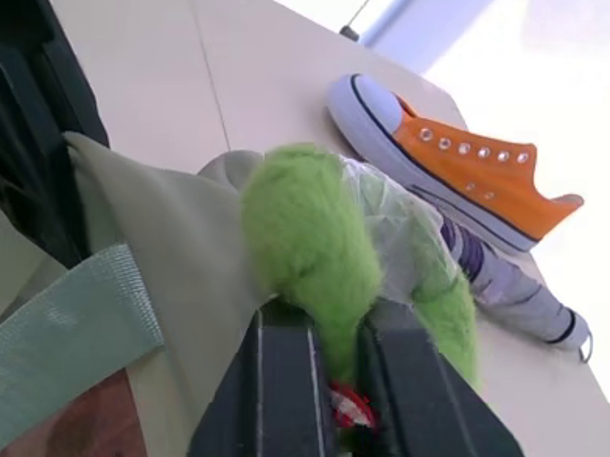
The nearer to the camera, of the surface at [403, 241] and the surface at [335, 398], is the surface at [335, 398].
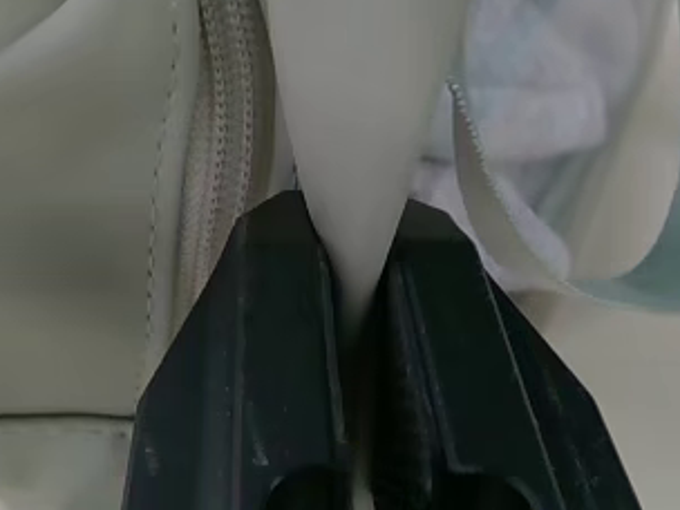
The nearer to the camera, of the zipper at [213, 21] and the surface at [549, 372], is the surface at [549, 372].
